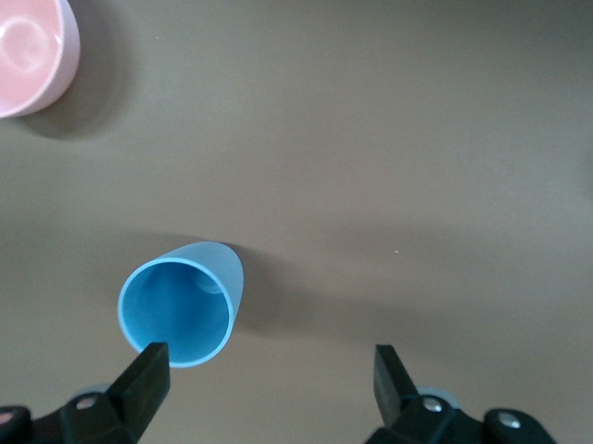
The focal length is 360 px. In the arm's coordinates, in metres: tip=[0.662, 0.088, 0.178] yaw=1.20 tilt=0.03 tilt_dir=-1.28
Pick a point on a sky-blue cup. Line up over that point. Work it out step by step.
Sky-blue cup: pixel (180, 301)
Going straight down, the gripper lands at: (290, 260)
Offset right in the picture ≈ -0.096 m
Offset up in the picture ≈ -0.028 m
Picture right, in the arm's axes = (cos(yaw), sin(yaw)) = (cos(1.20), sin(1.20)) = (0.362, 0.932)
Picture up, in the arm's axes = (-sin(yaw), cos(yaw)) = (-0.932, 0.362)
Move = offset right × picture right + offset up × picture up = -0.096 × (0.362, 0.932) + (-0.028) × (-0.932, 0.362) = (-0.009, -0.100) m
Goal = tip + move = (0.662, 0.088) + (-0.009, -0.100) = (0.653, -0.012) m
Distance to move = √((-0.009)² + (-0.100)²) = 0.100 m
Lined up already (within 0.02 m)? 0.100 ≥ 0.02, so no
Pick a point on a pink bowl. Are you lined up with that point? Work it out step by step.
Pink bowl: pixel (40, 39)
Going straight down, the gripper lands at: (290, 260)
Offset right in the picture ≈ -0.211 m
Offset up in the picture ≈ 0.198 m
Picture right, in the arm's axes = (cos(yaw), sin(yaw)) = (cos(1.20), sin(1.20)) = (0.362, 0.932)
Picture up, in the arm's axes = (-sin(yaw), cos(yaw)) = (-0.932, 0.362)
Move = offset right × picture right + offset up × picture up = -0.211 × (0.362, 0.932) + 0.198 × (-0.932, 0.362) = (-0.261, -0.125) m
Goal = tip + move = (0.662, 0.088) + (-0.261, -0.125) = (0.401, -0.037) m
Distance to move = √((-0.261)² + (-0.125)²) = 0.289 m
Lined up (within 0.02 m)? 0.289 ≥ 0.02, so no
